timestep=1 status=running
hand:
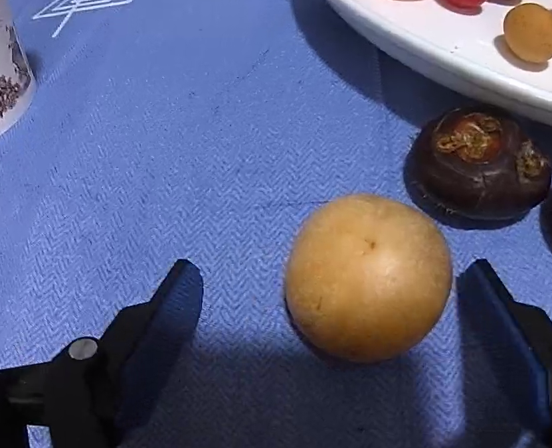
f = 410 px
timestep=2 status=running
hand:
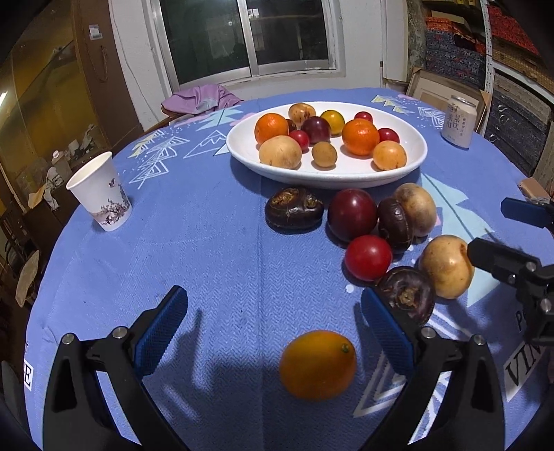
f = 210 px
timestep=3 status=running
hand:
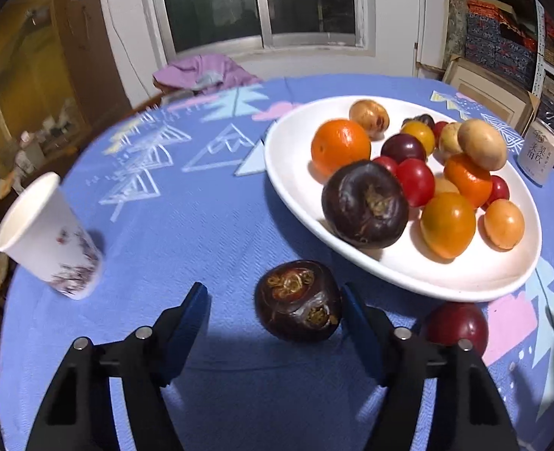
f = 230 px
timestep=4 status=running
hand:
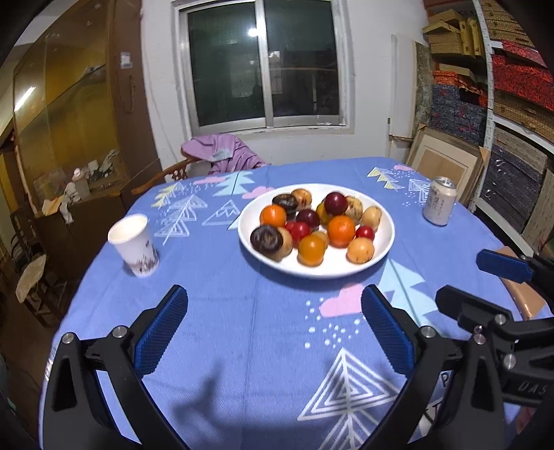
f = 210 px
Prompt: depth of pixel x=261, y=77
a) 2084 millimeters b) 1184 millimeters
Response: b

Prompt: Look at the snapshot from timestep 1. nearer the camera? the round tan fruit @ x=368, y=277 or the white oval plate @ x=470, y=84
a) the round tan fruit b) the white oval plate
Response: a

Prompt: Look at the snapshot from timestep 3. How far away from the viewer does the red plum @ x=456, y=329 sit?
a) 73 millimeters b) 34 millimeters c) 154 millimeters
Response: a

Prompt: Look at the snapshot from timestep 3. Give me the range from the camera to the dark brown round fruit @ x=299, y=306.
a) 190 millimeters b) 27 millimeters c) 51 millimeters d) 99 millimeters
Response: d

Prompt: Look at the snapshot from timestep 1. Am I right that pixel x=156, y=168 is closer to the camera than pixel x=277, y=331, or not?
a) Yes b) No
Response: b

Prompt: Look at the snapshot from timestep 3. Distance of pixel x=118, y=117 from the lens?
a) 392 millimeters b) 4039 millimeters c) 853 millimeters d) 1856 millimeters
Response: c

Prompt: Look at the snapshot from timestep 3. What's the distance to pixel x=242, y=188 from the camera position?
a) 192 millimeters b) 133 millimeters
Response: a

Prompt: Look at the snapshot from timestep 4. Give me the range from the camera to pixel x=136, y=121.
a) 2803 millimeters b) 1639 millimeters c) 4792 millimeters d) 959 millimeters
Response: d

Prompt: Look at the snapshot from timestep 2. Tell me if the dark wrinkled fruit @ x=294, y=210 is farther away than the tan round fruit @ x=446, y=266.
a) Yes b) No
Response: a

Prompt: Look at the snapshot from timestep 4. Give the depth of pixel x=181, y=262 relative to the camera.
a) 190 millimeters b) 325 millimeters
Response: b

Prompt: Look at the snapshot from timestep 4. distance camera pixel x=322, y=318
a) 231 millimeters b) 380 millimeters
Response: a

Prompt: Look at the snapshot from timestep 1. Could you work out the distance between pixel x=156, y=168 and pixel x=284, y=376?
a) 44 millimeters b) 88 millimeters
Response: b

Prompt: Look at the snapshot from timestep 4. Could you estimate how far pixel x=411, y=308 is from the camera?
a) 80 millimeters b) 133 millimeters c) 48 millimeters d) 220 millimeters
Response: d

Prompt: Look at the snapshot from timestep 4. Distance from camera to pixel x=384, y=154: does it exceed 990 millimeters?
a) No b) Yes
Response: b

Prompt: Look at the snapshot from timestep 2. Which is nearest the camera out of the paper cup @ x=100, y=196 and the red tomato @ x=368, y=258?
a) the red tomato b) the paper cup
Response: a

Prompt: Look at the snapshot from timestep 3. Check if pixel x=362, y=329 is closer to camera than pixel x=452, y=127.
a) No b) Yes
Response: b

